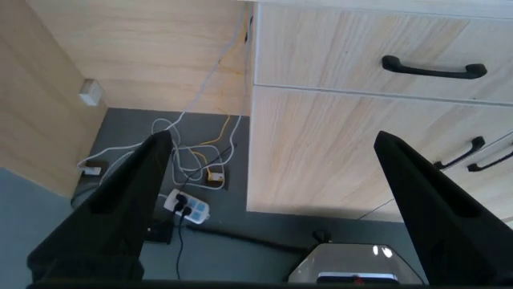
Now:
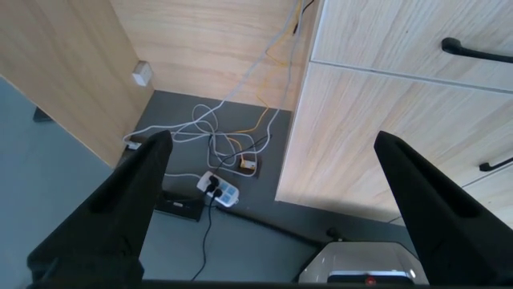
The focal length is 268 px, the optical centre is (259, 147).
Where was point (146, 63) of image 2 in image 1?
[93, 81]
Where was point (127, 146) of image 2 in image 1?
[83, 172]
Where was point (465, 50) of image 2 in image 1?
[404, 68]
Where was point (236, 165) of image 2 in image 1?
[203, 179]
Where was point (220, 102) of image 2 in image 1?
[180, 114]
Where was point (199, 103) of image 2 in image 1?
[158, 117]
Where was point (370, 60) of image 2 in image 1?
[315, 80]
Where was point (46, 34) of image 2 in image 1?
out of view
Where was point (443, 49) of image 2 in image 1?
[384, 67]
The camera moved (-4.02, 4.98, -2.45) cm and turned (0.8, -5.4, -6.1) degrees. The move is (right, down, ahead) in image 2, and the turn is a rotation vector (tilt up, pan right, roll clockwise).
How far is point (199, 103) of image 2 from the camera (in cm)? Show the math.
Same point in image 1: (158, 117)
Lens distortion: small
Corrected for the turn = (158, 117) rotated by (-0.8, 5.4, 6.1) degrees = (189, 113)
Disparity in x = 189 − 199 = -10 px
Pixels from centre = 189 − 259 = -70 px
Depth = (focal length × move right − pixels from centre × move ahead) / disparity = (268 × (-4.02) − (-70) × (-2.45)) / (-10) = (-1077.36 − 171.5) / (-10) = -1248.86 / (-10) = 124.9 cm
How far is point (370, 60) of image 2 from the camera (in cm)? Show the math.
Same point in image 1: (315, 80)
Lens distortion: small
Corrected for the turn = (315, 80) rotated by (-0.8, 5.4, 6.1) degrees = (349, 90)
Disparity in y = 90 − 60 = 30 px
Pixels from centre = 90 − 147 = -57 px
Depth = (focal length × move down − pixels from centre × move ahead) / disparity = (268 × 4.98 − (-57) × (-2.45)) / 30 = (1334.64 − 139.65) / 30 = 1194.99 / 30 = 39.8 cm
